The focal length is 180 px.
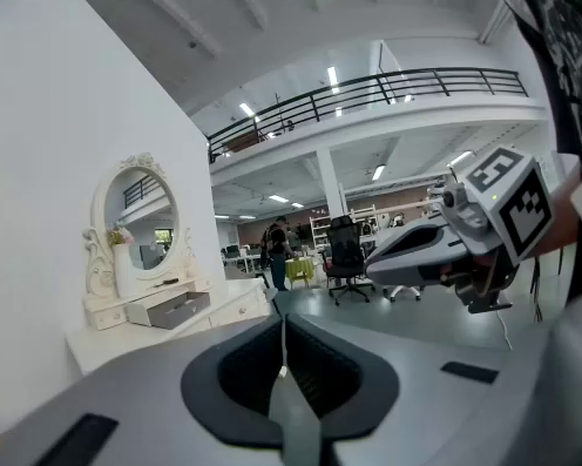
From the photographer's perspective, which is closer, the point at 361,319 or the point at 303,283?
the point at 361,319

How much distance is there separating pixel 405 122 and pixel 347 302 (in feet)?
9.77

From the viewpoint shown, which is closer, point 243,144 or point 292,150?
point 292,150

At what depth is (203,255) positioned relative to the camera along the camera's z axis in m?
1.17

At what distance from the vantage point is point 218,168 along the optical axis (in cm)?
336.1

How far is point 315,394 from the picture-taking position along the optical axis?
76 mm

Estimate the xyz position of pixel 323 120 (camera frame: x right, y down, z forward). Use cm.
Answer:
(61.0, -209.0, 293.7)

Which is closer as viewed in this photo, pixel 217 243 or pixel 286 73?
pixel 217 243

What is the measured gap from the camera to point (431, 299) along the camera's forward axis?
1.62 meters

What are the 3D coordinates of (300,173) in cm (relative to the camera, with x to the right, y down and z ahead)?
(24.0, -141.6, 404.9)

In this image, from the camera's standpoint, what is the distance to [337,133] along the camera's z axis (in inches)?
105.99

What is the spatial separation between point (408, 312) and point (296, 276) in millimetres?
2608

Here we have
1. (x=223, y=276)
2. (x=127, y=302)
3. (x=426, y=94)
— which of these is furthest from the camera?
(x=426, y=94)

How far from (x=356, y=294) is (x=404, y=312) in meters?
0.96

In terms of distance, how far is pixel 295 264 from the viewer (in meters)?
3.91

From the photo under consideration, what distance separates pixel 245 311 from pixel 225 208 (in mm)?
4033

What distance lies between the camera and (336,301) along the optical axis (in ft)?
7.20

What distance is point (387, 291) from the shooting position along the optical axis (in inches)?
88.03

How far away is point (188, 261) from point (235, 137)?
3336 mm

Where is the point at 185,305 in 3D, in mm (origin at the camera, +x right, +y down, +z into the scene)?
(-377, 264, 551)

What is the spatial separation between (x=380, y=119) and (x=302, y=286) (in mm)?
3440

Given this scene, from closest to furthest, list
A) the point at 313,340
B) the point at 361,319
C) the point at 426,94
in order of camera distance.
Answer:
the point at 313,340 < the point at 361,319 < the point at 426,94

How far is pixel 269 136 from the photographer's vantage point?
3356mm
